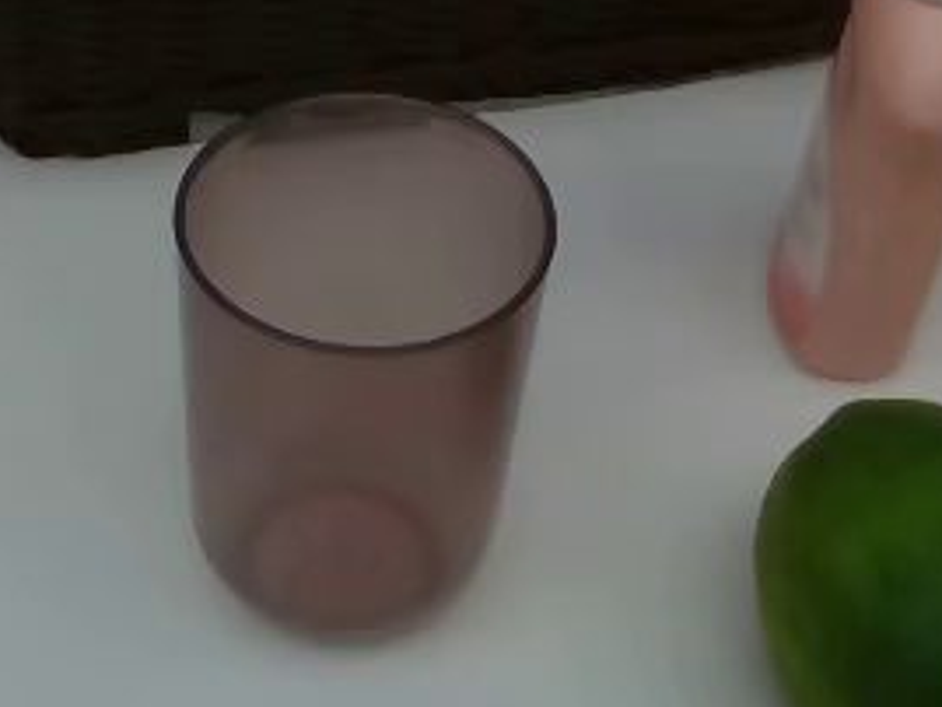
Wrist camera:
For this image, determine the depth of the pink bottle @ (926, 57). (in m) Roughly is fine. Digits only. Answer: 0.44
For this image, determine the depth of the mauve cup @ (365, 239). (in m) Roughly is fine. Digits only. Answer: 0.44
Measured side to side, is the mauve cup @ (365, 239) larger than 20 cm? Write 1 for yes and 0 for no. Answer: 0
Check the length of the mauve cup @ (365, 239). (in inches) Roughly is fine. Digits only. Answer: 4
